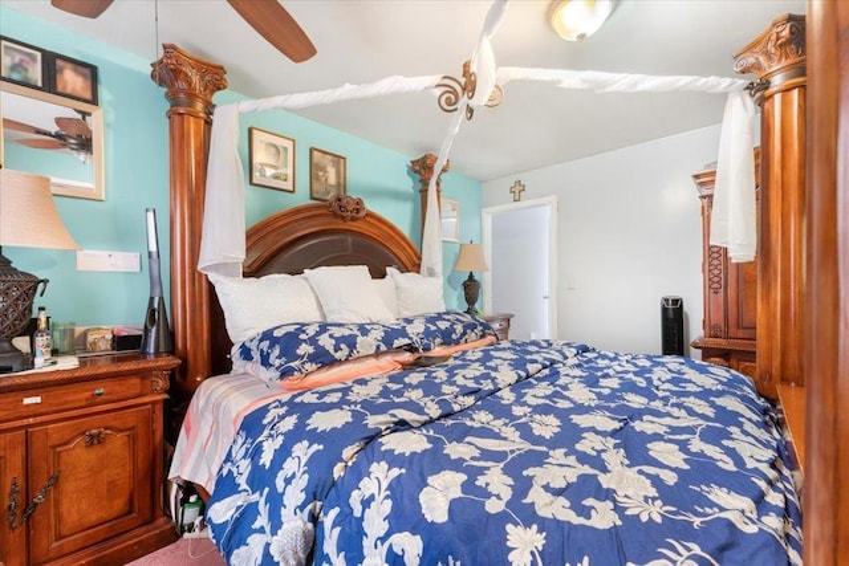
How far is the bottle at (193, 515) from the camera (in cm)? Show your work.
Opposite edges: (194, 492), (190, 532)
True size ≈ 18.3 cm
Apparent size = √((194 - 190)² + (532 - 492)²) = 40 px
Focal length ≈ 370 px
Distance from the camera = focal length × true size / apparent size = 370 × 18.3 / 40 = 169.3 cm
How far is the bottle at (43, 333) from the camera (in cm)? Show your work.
Opposite edges: (42, 306), (42, 367)
True size ≈ 24.2 cm
Apparent size = 367 - 306 = 61 px
Distance from the camera = focal length × true size / apparent size = 370 × 24.2 / 61 = 146.8 cm
